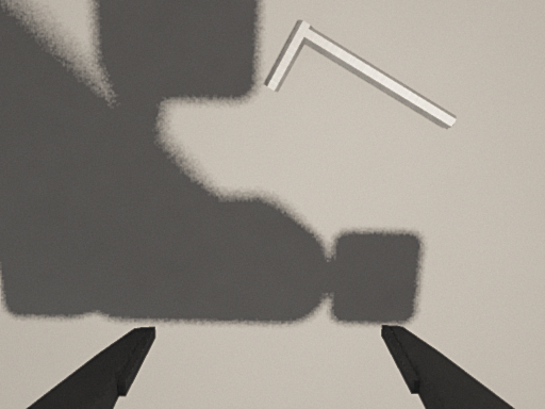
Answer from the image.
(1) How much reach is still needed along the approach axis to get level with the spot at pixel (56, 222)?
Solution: Around 0.4 inches.
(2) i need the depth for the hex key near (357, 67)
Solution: Around 4.9 inches.
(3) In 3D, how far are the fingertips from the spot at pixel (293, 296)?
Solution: Around 0.6 inches.
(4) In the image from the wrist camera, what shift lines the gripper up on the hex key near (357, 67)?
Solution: Right: 1.1 inches / up: 3.4 inches.
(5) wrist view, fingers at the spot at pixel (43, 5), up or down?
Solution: Up.
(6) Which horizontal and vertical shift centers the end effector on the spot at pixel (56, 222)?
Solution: Left: 2.9 inches / up: 1.4 inches.
